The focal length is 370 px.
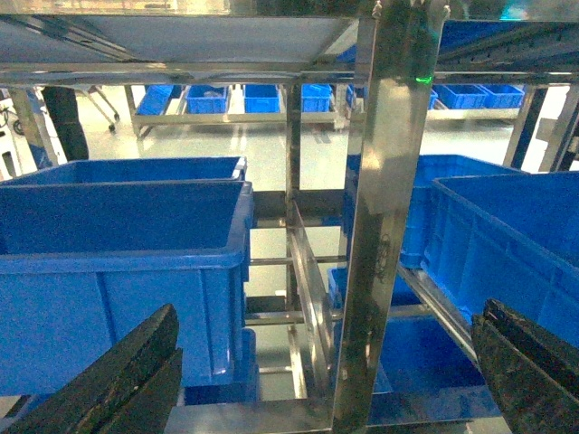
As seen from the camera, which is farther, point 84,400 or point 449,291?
point 449,291

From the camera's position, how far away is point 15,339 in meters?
0.38

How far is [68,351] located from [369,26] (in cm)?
42.1

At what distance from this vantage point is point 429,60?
206mm

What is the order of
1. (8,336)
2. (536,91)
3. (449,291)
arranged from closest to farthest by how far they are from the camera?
(8,336) → (449,291) → (536,91)

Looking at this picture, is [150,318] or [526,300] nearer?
[150,318]

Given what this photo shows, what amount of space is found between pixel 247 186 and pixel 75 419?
621 mm

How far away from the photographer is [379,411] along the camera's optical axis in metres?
0.40

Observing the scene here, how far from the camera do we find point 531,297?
1.332 ft

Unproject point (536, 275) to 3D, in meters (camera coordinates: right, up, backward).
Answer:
(0.258, -0.053, -0.394)

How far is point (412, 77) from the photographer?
20.9 centimetres

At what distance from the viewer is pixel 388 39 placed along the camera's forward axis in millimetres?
198

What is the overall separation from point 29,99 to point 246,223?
86.2 cm

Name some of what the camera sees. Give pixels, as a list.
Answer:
- shelf post (384, 218)

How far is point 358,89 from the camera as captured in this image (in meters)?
0.25

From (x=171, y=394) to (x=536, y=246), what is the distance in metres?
0.41

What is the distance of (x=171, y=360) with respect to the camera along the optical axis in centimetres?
9.5

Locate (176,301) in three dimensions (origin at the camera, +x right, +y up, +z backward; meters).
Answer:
(-0.124, -0.077, -0.374)
